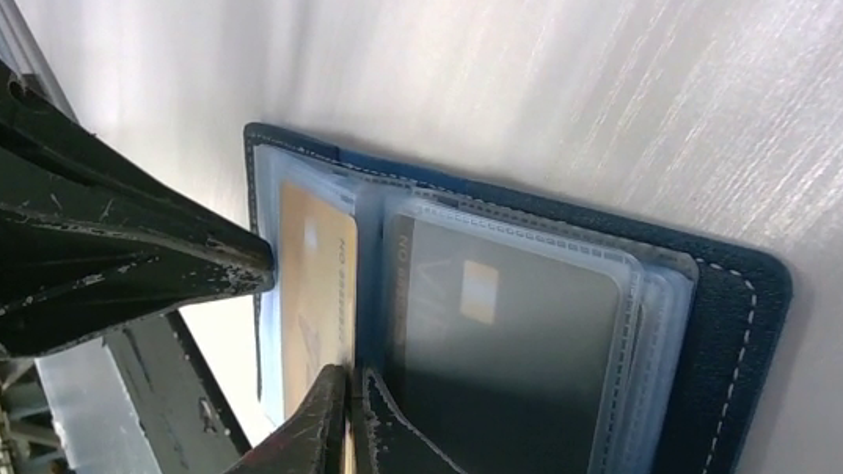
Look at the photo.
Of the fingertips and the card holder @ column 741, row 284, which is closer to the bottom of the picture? the fingertips
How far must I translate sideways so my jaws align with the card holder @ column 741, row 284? right by 55mm
